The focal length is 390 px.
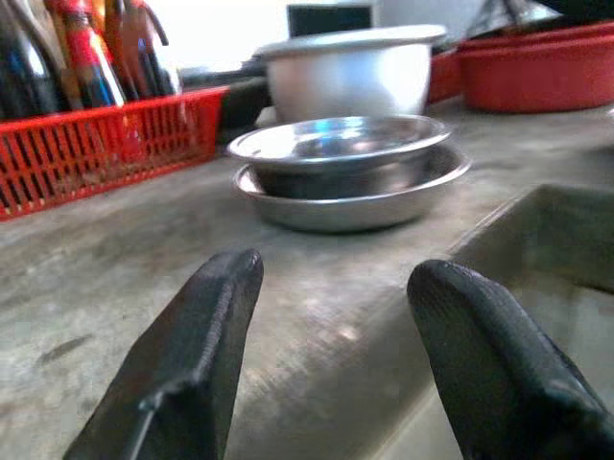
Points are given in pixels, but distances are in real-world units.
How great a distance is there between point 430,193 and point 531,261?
154 millimetres

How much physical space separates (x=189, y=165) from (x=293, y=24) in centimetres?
50.0

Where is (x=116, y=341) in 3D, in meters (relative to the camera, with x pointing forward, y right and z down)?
(0.177, -0.088, 0.052)

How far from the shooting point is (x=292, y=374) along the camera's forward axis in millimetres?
153

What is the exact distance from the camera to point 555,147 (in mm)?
394

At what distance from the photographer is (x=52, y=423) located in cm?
13.8

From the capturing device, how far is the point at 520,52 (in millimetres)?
524

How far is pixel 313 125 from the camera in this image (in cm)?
35.9

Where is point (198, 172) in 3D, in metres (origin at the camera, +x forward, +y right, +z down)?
(0.459, -0.131, -0.065)

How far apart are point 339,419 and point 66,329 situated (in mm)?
139

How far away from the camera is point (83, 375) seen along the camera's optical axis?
6.27 inches

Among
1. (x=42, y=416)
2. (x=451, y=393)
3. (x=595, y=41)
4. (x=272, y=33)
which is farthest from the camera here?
(x=272, y=33)

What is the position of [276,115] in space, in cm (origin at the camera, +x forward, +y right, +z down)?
(52.1, -4.4, -15.1)

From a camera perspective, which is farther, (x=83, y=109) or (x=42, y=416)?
(x=83, y=109)

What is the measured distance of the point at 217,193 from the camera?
376 mm

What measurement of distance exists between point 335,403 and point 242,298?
0.370 ft

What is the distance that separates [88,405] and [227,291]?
110 millimetres

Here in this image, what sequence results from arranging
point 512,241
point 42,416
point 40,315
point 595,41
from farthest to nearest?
point 595,41
point 512,241
point 40,315
point 42,416

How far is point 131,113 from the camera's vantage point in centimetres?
41.0

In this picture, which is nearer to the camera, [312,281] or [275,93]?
[312,281]

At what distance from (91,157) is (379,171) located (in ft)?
1.04

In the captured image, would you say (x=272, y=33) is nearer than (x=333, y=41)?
No

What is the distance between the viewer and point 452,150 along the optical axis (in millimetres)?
287
